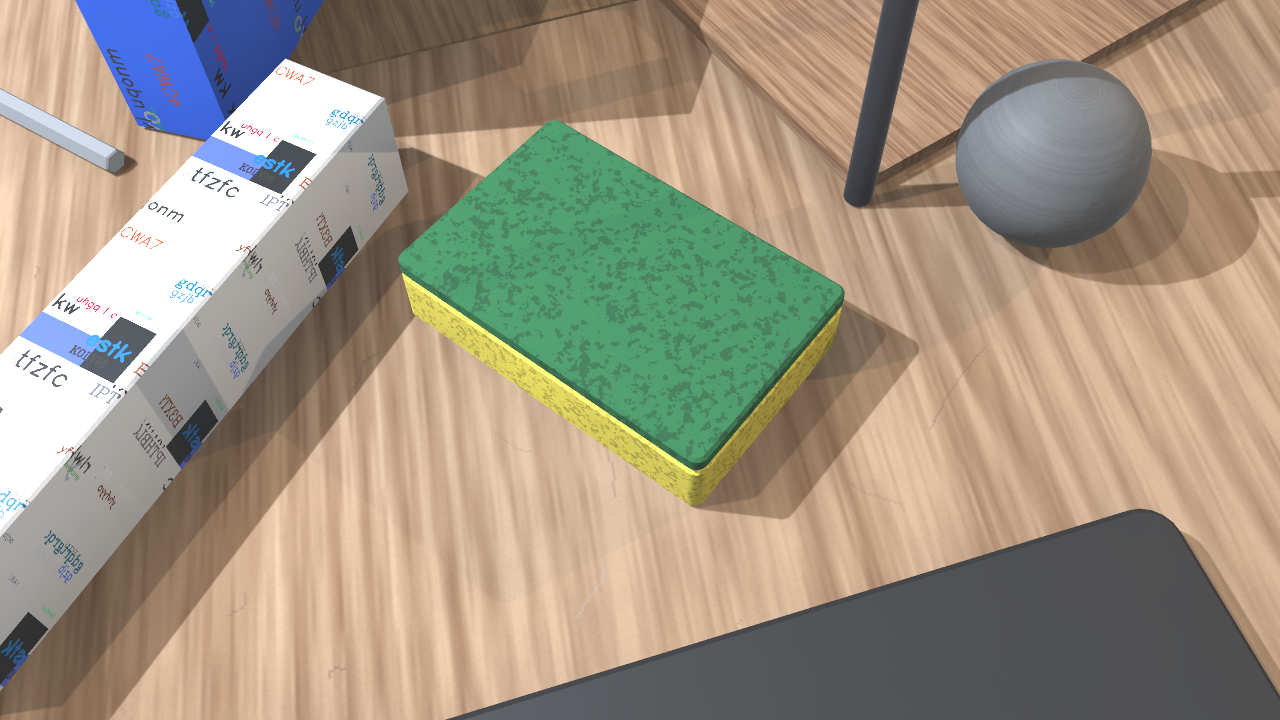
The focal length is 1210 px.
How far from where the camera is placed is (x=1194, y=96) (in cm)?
42.3

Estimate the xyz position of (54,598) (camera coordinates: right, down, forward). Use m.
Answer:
(-0.152, 0.062, 0.315)

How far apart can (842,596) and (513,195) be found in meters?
0.151

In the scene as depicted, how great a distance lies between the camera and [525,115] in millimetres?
420

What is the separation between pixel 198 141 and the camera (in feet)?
1.358

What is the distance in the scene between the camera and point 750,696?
0.297 m

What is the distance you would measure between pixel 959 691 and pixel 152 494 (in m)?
0.222

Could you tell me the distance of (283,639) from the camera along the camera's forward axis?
0.318 metres

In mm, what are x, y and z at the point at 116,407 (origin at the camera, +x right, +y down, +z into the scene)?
(-133, 12, 307)

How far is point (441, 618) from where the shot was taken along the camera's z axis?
0.321 m

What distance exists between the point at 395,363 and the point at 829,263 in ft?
0.455

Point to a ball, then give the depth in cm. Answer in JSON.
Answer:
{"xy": [1053, 153], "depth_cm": 34.4}

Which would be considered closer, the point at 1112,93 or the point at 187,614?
the point at 187,614

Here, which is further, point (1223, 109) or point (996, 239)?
point (1223, 109)

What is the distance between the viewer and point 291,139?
0.355m

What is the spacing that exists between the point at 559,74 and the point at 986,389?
0.186 meters

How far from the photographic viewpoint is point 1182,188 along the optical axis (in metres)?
0.400

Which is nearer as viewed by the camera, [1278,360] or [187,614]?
[187,614]
